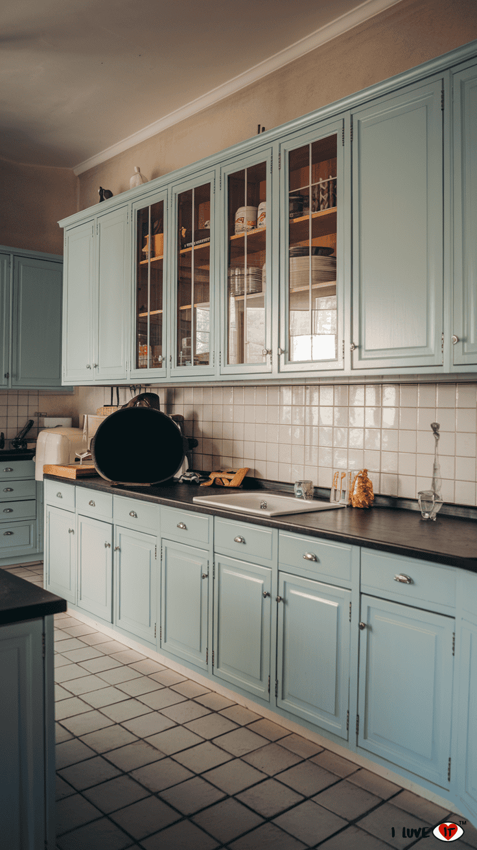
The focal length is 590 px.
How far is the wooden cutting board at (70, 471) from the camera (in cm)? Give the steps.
Endpoints: (43, 472), (97, 471)
Actual span ~ 33.8 cm
Apparent span = sqrt((97 - 43)**2 + (472 - 471)**2) = 54 px
Distance from the camera = focal length * actual span / apparent span = 590 * 33.8 / 54 = 369.3 cm
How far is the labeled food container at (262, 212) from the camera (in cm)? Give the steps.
Endpoints: (262, 201), (261, 227)
Actual span ~ 12.5 cm
Apparent span = sqrt((262 - 261)**2 + (227 - 201)**2) = 26 px
Distance from the camera = focal length * actual span / apparent span = 590 * 12.5 / 26 = 283.7 cm
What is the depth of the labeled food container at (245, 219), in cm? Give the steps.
Endpoints: (246, 205), (246, 231)
Actual span ~ 12.5 cm
Apparent span = 231 - 205 = 26 px
Distance from the camera = focal length * actual span / apparent span = 590 * 12.5 / 26 = 283.7 cm
